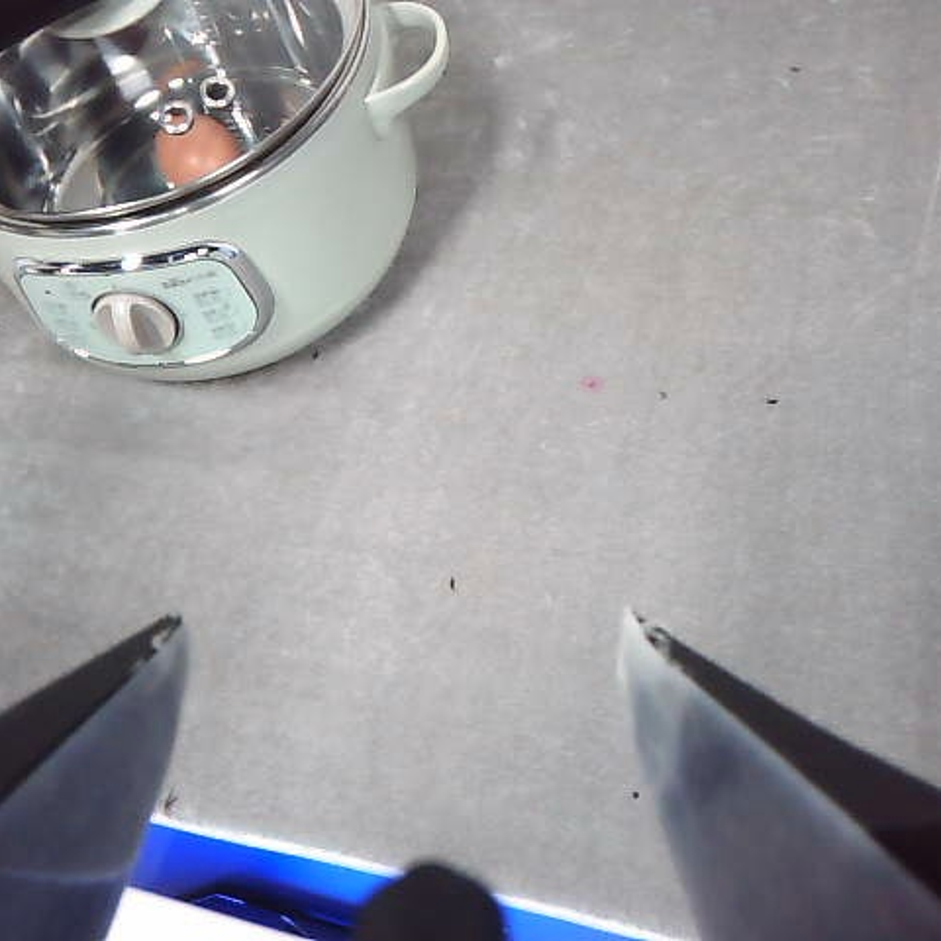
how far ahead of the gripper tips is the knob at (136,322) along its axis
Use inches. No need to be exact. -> 12 inches.
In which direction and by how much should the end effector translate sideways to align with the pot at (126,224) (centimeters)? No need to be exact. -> 13 centimeters left.
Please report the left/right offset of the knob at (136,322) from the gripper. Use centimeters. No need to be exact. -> 13 centimeters left.
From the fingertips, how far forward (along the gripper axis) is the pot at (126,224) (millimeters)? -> 292 millimeters.
